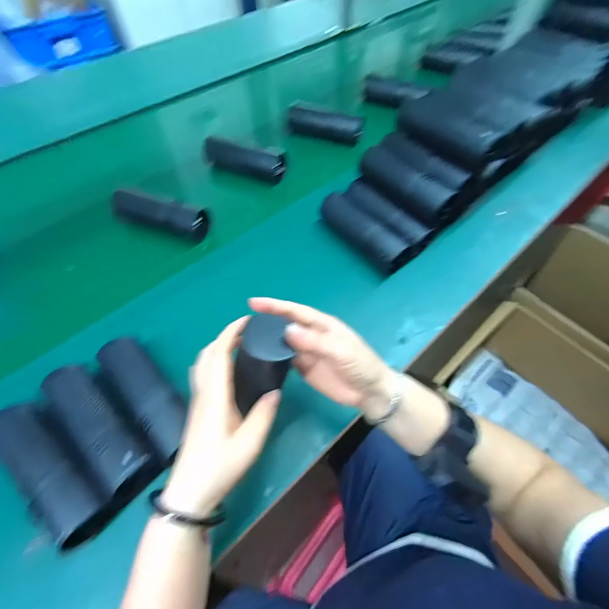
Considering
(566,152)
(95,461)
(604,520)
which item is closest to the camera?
(604,520)

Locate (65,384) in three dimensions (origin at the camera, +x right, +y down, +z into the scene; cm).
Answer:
(-27.8, 9.4, 37.5)

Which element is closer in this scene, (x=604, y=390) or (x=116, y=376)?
(x=116, y=376)

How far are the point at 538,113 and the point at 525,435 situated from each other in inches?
34.89

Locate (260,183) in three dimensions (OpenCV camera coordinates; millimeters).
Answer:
(-91, -249, 663)

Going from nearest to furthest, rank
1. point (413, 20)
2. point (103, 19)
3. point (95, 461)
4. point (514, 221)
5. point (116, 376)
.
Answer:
point (95, 461) → point (116, 376) → point (514, 221) → point (103, 19) → point (413, 20)

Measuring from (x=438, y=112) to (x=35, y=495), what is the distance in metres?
0.748

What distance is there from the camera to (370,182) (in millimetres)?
539

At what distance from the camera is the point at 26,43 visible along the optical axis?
1.264 meters

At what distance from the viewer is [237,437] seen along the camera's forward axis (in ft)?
0.831

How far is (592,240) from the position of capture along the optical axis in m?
1.040

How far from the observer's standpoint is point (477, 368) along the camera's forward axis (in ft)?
3.410

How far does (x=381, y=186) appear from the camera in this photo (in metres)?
0.526

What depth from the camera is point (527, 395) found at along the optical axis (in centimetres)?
102.8

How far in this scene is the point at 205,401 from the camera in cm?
26.1

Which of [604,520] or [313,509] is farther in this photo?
[313,509]

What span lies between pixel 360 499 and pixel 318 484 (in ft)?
1.372

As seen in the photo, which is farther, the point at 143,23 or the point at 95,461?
the point at 143,23

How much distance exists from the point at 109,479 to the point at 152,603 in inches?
5.07

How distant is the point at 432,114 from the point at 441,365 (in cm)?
57.2

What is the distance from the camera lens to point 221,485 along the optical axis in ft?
0.798

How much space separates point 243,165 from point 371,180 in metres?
0.275

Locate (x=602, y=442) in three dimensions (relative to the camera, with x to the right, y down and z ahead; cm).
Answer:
(89.3, 41.3, 96.6)
